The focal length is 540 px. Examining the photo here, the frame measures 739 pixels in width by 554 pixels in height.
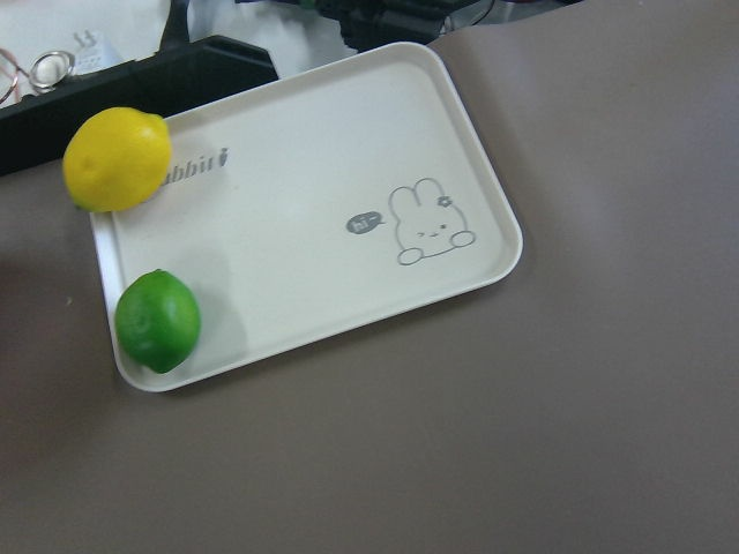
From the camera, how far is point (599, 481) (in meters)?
0.34

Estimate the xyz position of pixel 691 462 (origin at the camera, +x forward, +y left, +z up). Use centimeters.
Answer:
(34.0, -20.4, -11.6)

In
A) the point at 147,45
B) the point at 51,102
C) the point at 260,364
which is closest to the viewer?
the point at 260,364

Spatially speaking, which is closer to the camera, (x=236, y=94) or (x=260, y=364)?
(x=260, y=364)

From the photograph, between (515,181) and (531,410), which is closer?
(531,410)

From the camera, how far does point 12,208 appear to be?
1.483ft

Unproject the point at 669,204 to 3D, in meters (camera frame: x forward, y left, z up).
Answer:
(0.391, -0.218, 0.055)

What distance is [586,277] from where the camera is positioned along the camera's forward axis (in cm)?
38.2

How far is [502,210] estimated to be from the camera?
0.40 m

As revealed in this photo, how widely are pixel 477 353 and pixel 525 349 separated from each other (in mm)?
33

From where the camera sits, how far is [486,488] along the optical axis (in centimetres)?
34.8

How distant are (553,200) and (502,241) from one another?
5.1 centimetres

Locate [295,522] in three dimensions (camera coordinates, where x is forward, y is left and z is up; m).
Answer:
(0.355, 0.050, -0.160)

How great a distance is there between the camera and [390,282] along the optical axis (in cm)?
39.5

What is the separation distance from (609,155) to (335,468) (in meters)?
0.31

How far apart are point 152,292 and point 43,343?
4.82 inches

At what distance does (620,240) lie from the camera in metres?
0.39

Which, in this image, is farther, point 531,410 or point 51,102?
point 51,102

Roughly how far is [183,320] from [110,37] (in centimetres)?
38.5

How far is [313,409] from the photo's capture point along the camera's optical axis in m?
0.38

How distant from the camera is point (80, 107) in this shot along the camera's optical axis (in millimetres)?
431

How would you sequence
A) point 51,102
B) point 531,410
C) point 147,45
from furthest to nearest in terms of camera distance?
point 147,45
point 51,102
point 531,410
